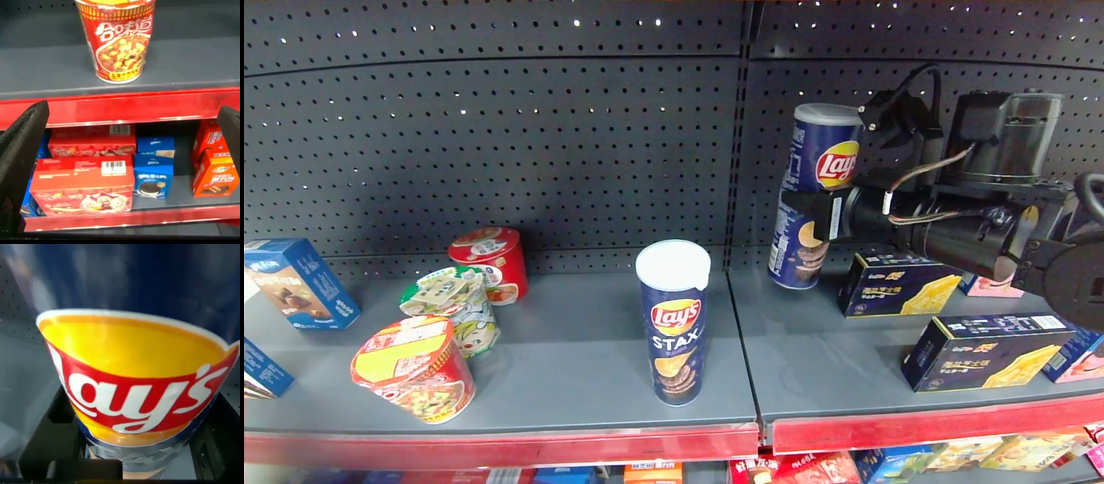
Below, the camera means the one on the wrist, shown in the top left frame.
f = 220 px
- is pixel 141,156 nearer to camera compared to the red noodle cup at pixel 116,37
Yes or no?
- No
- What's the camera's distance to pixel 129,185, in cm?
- 48.5 cm, roughly.
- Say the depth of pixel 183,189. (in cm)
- Around 61.4 cm.
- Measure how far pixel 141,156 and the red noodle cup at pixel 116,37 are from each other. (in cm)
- It comes to 36.0 cm.
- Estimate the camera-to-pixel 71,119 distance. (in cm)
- About 28.5 cm from the camera.
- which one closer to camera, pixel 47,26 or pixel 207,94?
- Pixel 207,94 is closer to the camera.
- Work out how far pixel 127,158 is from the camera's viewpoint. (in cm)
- Maybe 53.9 cm.
